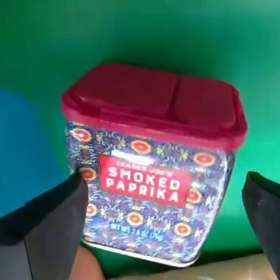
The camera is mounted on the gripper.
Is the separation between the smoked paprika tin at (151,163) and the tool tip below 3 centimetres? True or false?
True.
